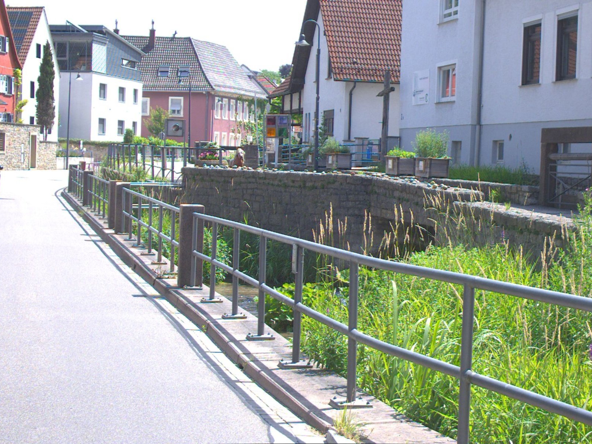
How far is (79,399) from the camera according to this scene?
8.91 m

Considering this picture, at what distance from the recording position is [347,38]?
181 ft

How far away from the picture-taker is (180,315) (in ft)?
48.1

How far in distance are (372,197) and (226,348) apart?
11.9 m

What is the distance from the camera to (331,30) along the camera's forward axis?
195 feet

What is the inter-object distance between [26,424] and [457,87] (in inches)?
1448

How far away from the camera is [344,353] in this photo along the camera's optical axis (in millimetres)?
9779

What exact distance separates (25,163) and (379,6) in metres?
30.3

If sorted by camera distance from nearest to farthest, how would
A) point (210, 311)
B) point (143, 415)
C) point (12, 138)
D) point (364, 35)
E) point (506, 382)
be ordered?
point (506, 382) < point (143, 415) < point (210, 311) < point (364, 35) < point (12, 138)

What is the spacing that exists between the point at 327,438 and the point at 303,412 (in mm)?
811

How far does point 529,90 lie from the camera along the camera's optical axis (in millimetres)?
36961

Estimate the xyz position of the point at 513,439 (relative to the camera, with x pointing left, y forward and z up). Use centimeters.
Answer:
(-121, 703, -120)

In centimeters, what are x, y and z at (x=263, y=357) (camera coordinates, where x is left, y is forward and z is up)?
(27, 1081, -115)

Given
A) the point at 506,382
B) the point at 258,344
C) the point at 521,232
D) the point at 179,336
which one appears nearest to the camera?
the point at 506,382

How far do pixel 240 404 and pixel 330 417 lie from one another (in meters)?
0.86

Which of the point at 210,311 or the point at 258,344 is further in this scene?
the point at 210,311

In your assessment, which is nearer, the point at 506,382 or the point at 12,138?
the point at 506,382

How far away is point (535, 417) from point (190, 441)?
6.69ft

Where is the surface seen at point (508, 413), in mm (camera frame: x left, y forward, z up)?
(-1199, 7146, -1075)

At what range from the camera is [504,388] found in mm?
7052

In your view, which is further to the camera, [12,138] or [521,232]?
[12,138]

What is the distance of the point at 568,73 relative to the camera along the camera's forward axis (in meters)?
34.3

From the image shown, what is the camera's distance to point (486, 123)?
40.1 meters
